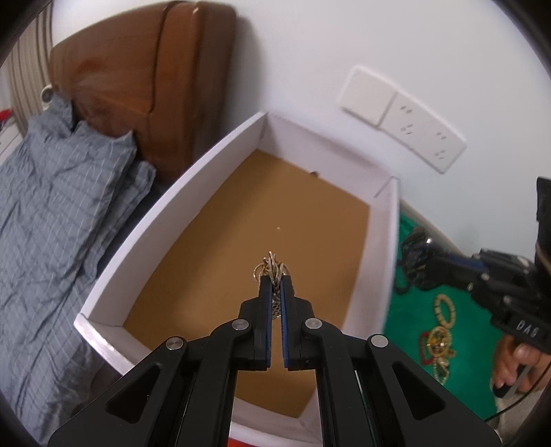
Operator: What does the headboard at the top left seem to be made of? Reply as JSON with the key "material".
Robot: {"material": "leather or faux leather"}
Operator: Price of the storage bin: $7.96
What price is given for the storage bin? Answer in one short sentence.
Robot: The storage bin's price is $7.96.
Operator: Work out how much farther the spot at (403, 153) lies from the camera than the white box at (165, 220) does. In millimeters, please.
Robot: 100
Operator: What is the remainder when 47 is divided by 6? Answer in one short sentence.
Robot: The remainder is 5.
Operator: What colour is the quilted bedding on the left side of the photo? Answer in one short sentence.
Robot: The quilted bedding is grey.
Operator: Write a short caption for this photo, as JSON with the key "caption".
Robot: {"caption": "A black gripper reaches over an open, empty box beside a bed, with another robot arm at the right."}
